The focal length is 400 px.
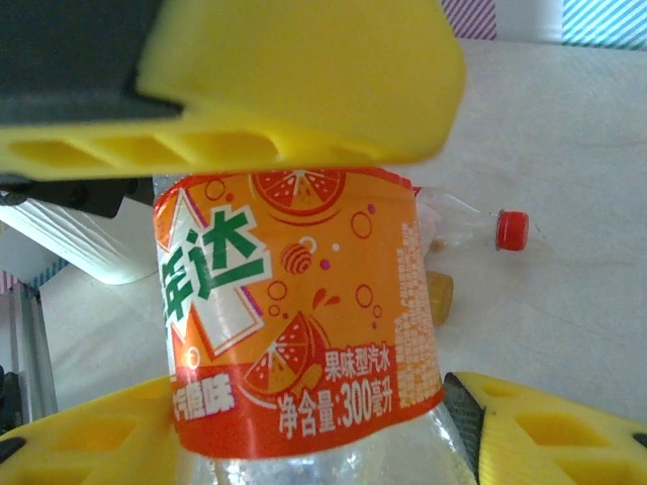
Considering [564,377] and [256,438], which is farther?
[564,377]

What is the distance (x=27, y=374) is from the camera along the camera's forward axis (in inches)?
19.06

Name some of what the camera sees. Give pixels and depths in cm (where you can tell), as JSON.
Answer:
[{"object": "red-capped clear bottle", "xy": [485, 226]}, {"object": "orange-labelled plastic bottle", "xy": [303, 333], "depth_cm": 6.4}]

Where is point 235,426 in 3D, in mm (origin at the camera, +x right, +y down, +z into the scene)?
(-13, 29, 62)

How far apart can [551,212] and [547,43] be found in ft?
0.943

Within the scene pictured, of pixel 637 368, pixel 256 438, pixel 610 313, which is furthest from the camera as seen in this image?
pixel 610 313

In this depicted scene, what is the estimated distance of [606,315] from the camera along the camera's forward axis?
26.9cm

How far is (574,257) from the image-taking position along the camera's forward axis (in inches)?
11.95

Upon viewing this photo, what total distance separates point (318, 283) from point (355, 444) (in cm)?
2.7

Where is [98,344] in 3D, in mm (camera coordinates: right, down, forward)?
(-260, 118, 465)

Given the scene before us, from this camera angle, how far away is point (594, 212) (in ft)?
1.050

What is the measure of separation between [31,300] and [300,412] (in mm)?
721

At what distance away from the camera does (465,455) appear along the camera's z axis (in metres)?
0.079

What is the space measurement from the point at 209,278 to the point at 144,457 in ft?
0.102

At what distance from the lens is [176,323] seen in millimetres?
71

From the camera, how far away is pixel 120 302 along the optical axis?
0.499 m

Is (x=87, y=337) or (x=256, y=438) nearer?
(x=256, y=438)

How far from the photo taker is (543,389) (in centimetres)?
25.7
